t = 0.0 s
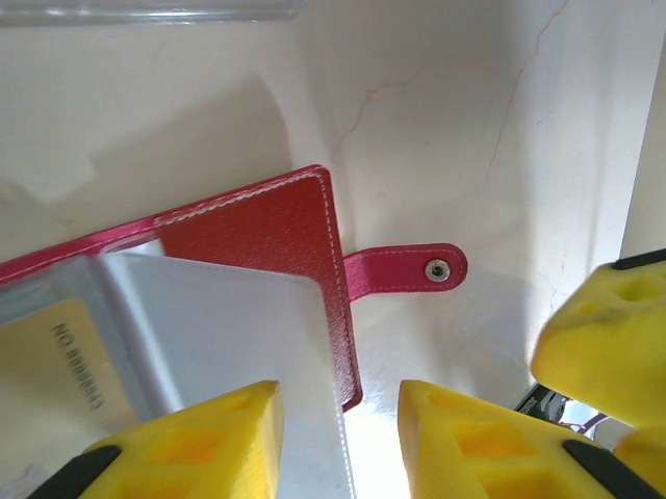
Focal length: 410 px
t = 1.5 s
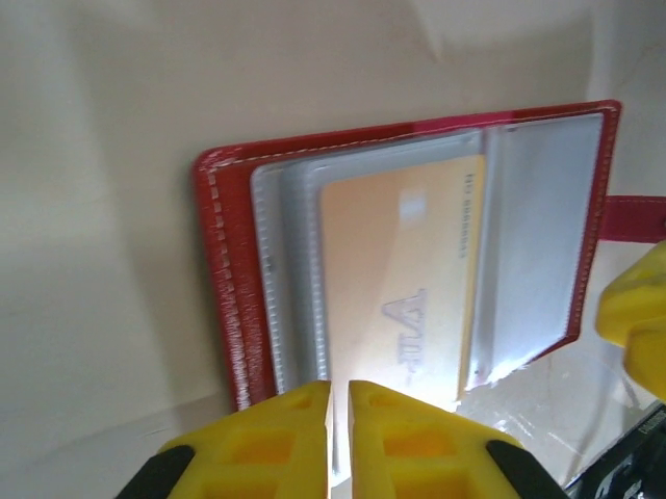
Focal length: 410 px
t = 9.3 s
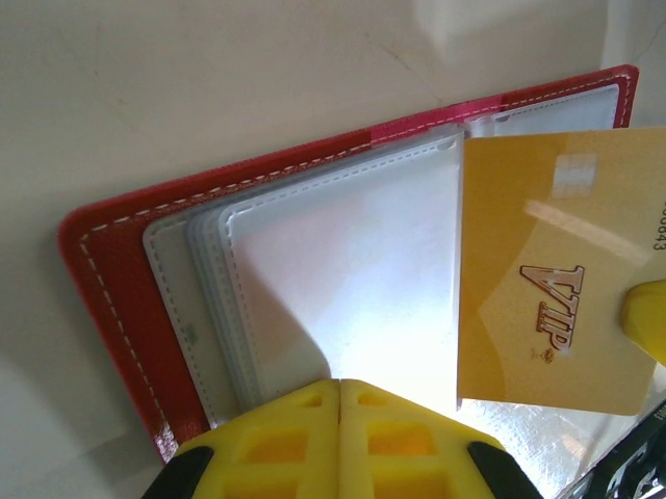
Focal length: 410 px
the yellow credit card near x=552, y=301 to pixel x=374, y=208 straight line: 5.9 cm
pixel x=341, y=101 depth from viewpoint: 8.1 cm
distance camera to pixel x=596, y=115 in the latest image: 12.6 cm
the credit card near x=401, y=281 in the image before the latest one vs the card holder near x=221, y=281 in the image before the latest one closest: the card holder
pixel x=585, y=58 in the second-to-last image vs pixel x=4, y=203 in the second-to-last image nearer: pixel x=4, y=203 in the second-to-last image
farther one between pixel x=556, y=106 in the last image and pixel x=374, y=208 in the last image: pixel x=556, y=106 in the last image
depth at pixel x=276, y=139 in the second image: 9.0 cm
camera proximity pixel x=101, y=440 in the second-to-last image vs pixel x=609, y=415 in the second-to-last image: pixel x=101, y=440 in the second-to-last image
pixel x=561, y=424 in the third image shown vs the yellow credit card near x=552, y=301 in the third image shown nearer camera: the yellow credit card near x=552, y=301 in the third image shown
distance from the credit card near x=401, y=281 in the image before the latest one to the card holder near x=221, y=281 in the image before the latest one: 4.7 cm
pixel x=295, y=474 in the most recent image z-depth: 5.8 cm
